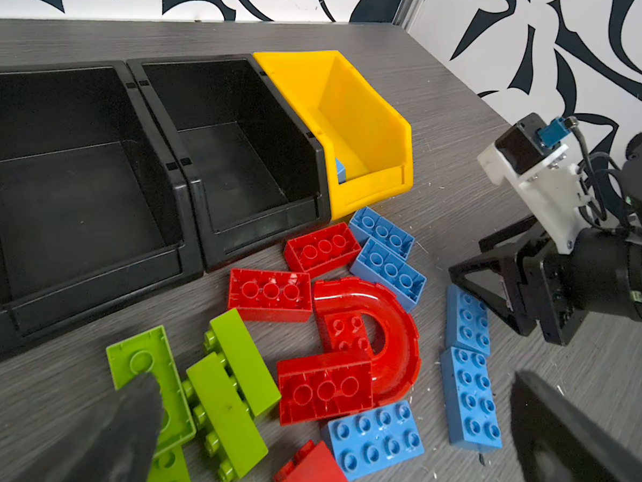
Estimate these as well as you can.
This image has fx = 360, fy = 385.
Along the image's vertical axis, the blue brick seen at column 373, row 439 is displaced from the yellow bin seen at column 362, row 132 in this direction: down.
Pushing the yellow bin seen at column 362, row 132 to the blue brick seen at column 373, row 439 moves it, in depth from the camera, closer
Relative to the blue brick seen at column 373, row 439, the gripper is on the left.
